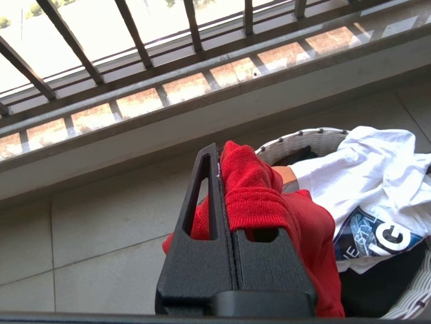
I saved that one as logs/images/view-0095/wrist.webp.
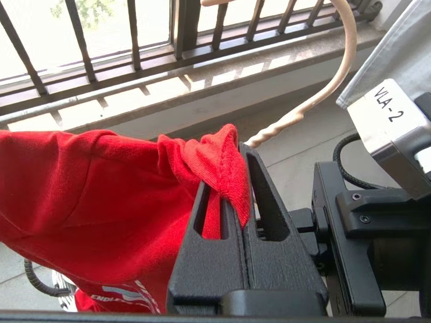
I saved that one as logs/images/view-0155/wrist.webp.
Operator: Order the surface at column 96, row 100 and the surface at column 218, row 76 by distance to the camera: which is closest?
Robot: surface at column 96, row 100
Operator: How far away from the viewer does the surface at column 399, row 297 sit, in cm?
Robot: 102.8
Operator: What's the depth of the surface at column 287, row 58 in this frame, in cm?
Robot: 106.8
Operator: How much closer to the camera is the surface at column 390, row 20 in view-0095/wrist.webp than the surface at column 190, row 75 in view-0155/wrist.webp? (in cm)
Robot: 17.2
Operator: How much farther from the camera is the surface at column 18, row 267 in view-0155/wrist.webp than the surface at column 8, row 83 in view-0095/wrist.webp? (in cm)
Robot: 15.4
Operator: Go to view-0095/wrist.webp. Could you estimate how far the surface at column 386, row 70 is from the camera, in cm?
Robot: 90.9
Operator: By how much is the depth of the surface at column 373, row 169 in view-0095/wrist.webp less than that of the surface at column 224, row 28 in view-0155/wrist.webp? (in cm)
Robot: 45.3
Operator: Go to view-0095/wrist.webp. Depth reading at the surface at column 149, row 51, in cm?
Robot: 74.4
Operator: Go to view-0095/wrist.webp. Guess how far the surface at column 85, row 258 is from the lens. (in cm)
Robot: 88.0
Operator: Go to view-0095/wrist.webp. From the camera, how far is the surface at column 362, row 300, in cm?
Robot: 48.8
